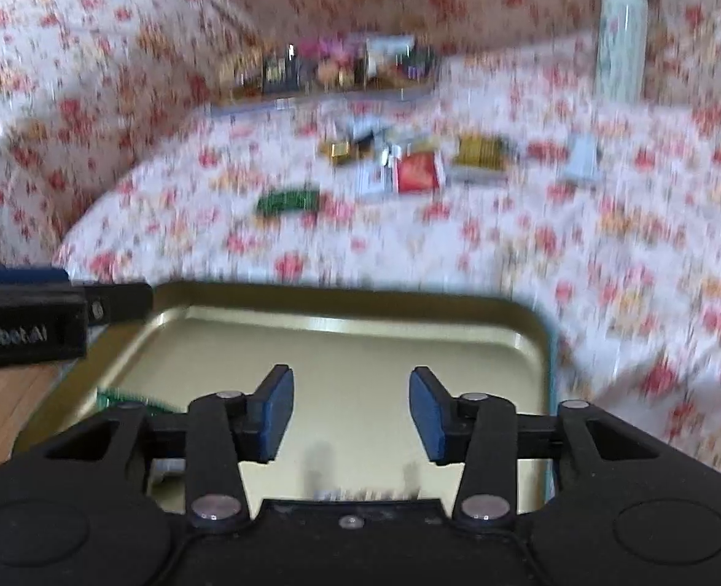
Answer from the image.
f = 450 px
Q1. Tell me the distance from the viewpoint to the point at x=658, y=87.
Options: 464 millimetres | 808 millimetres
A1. 464 millimetres

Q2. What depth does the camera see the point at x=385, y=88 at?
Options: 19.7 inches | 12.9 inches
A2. 19.7 inches

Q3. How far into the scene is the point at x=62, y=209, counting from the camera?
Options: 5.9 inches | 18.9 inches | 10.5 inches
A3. 18.9 inches

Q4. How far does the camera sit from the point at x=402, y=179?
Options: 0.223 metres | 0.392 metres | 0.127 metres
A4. 0.392 metres

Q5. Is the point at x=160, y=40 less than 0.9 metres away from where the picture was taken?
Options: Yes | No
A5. Yes

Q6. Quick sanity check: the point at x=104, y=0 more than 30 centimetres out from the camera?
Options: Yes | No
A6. Yes

